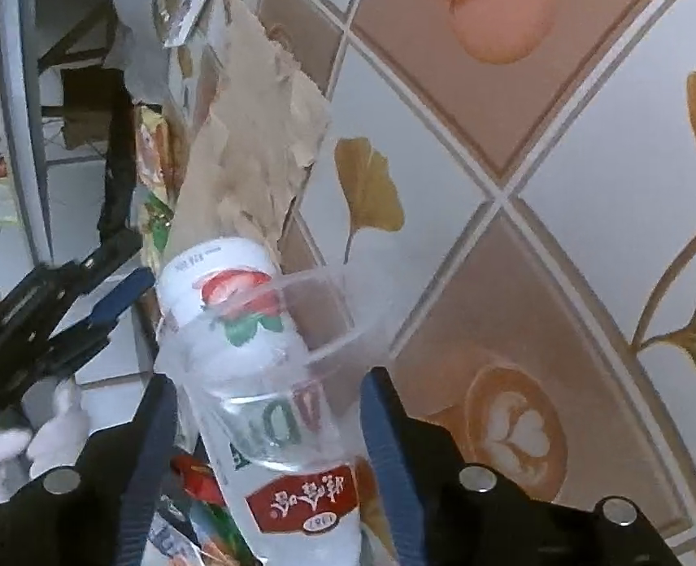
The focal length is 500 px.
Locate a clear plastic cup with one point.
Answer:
(324, 309)

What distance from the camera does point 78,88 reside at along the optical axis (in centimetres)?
175.3

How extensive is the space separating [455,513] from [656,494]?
5.7cm

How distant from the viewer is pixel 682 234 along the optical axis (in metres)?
0.09

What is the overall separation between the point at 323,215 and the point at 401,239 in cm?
5.9

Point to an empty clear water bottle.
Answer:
(279, 443)

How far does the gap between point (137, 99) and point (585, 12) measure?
1.41m

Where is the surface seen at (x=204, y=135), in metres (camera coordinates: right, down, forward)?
(-0.101, -0.107, 0.338)

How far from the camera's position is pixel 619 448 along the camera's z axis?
10.2 centimetres

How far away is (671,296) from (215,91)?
1.102 ft

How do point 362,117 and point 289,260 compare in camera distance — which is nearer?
point 362,117

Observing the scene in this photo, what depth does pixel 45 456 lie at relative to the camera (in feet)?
0.80

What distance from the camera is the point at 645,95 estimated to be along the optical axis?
9.4 centimetres

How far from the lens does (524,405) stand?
13.0 cm

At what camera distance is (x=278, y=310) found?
0.728ft

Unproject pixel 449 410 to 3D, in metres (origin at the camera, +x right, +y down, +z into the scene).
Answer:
(0.034, 0.042, 0.160)

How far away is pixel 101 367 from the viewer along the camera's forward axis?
173.6 cm

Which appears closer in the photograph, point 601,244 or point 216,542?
point 601,244

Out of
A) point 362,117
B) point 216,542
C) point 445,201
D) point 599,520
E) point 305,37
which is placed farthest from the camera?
point 216,542
